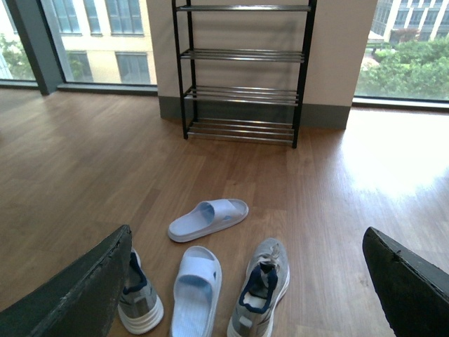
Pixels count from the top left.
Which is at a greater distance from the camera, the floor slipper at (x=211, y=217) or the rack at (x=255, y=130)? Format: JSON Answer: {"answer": "rack"}
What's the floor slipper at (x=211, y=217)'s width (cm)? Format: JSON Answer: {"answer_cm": 9.2}
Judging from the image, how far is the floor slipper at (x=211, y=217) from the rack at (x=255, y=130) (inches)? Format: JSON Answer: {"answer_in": 27.6}
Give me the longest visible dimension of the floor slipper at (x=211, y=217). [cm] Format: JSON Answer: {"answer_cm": 24.1}
